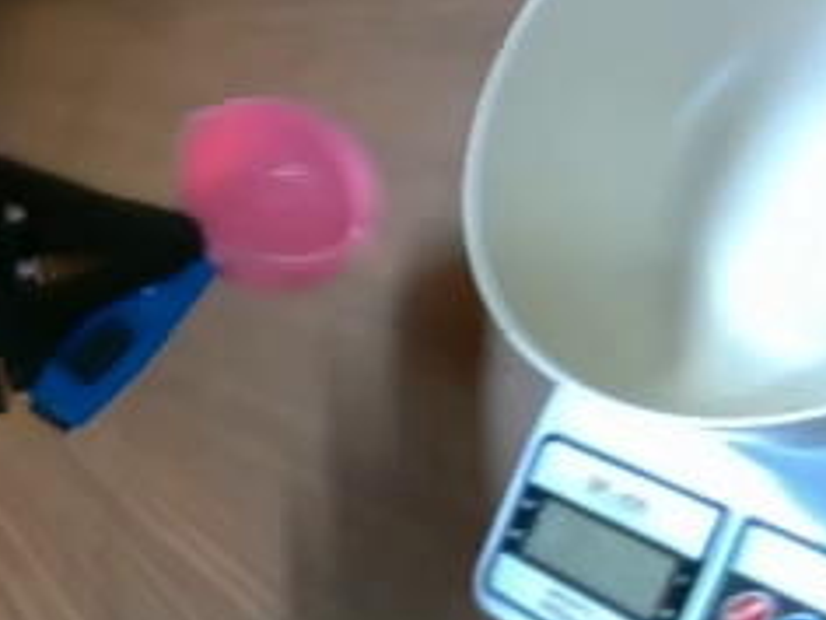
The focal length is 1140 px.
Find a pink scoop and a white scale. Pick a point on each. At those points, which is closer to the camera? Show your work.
Pink scoop: at (274, 173), depth ≈ 39.2 cm
White scale: at (820, 597), depth ≈ 28.9 cm
Compare the depths: 28.9 < 39.2
Closer: white scale
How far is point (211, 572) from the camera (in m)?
0.493
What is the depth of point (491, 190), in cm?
30.4
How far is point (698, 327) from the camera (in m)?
0.318
